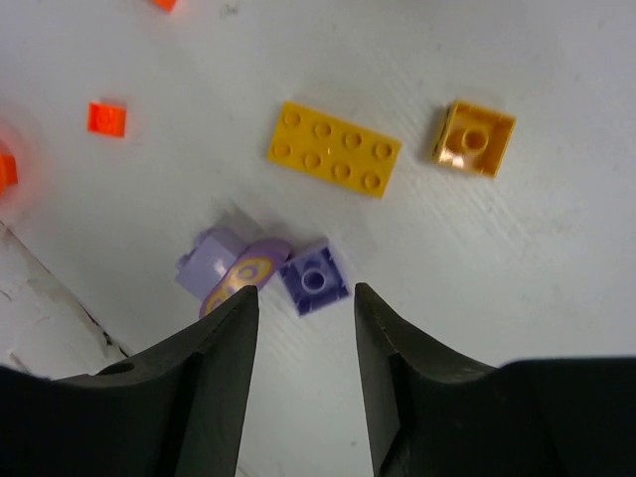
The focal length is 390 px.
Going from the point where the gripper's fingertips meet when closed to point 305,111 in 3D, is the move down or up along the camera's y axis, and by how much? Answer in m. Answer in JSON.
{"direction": "up", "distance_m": 0.084}

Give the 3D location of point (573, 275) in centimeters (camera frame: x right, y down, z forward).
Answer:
(15.0, 2.0, 22.9)

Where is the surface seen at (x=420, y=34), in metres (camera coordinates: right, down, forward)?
(0.053, -0.109, 0.205)

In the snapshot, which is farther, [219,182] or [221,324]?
[219,182]

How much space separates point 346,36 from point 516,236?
14.6 cm

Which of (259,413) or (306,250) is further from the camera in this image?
(259,413)

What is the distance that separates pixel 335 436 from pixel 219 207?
0.541 ft

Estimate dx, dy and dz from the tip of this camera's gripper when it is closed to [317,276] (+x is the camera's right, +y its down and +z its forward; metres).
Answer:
(0.004, 0.000, 0.065)

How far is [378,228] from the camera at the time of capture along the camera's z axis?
226mm

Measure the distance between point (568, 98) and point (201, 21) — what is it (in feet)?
0.662

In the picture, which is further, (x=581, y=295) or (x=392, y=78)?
(x=581, y=295)

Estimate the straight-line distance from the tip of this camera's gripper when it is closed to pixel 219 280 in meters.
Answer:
0.071

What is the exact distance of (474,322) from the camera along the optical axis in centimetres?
23.6

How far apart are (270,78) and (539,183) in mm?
160

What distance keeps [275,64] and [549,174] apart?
163 mm

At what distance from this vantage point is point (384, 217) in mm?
225

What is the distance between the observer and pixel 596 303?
23.2 cm

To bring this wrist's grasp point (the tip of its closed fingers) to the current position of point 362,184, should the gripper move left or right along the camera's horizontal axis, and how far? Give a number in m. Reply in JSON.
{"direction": "right", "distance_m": 0.027}

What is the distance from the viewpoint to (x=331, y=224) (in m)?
0.227

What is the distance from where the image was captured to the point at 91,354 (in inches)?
9.60

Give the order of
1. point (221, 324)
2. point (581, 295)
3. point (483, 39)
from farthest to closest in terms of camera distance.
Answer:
point (581, 295) > point (483, 39) > point (221, 324)

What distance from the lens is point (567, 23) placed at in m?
0.202

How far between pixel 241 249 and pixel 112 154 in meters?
0.093

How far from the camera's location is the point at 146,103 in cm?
21.6

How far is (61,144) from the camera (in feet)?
0.728

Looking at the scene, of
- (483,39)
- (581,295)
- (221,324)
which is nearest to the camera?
(221,324)

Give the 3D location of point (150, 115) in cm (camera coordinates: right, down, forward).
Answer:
(-9.4, -7.0, 21.7)
